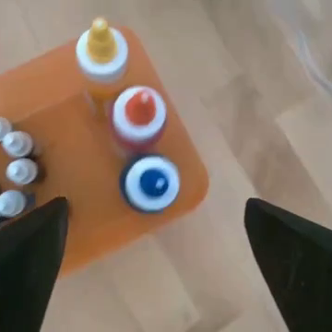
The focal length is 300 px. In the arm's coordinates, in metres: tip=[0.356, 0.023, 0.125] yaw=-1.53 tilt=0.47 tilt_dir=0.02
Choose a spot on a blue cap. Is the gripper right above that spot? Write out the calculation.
Blue cap: pixel (153, 182)
Where the gripper would land: (154, 212)
Error right in the image ~ 0.000 m
Error up in the image ~ 0.015 m
Image right, in the arm's axes = (cos(yaw), sin(yaw)) = (cos(-1.53), sin(-1.53)) = (0.041, -0.999)
Image up, in the arm's axes = (-sin(yaw), cos(yaw)) = (0.999, 0.041)
Move = error right * image right + error up * image up = 0.000 * (0.041, -0.999) + 0.015 * (0.999, 0.041) = (0.015, 0.001) m
Target = tip + move = (0.356, 0.023) + (0.015, 0.001) = (0.371, 0.024) m
Distance to move = sqrt(0.015**2 + 0.001**2) = 0.015 m
Lined up (within 0.02 m)? 0.015 < 0.02, so yes
